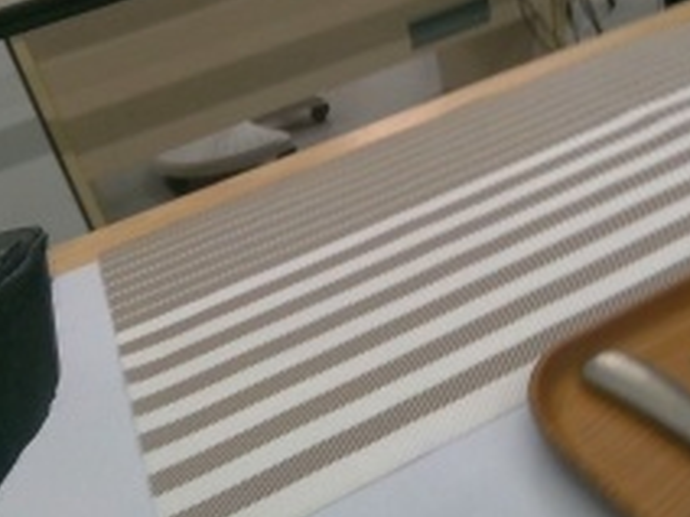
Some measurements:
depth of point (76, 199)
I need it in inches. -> 54.2 in.
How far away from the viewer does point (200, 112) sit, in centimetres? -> 144.5 cm.
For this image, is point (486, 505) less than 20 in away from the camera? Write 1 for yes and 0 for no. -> 1
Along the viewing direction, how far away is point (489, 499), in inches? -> 8.5 in.
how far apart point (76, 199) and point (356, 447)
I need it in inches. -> 49.9 in.
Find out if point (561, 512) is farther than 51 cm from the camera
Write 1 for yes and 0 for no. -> 0
